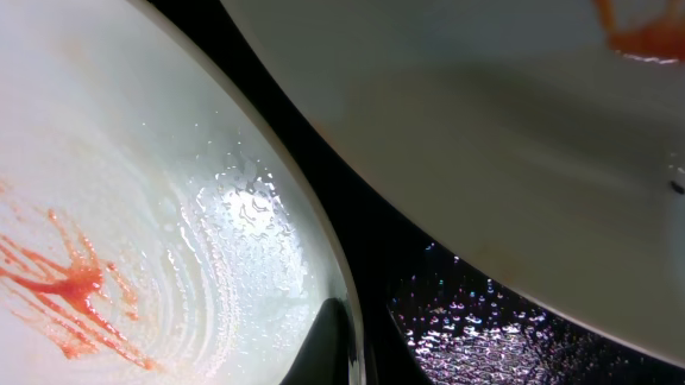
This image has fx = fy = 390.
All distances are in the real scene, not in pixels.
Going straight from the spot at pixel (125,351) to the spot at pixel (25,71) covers 8 cm.
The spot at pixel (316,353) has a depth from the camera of 7 cm.
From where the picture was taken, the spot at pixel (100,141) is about 9 cm away.
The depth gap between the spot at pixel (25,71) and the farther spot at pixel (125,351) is 3 cm.
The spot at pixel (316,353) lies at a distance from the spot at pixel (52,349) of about 11 cm.
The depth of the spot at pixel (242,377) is 12 cm.
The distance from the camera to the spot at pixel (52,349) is 12 cm.
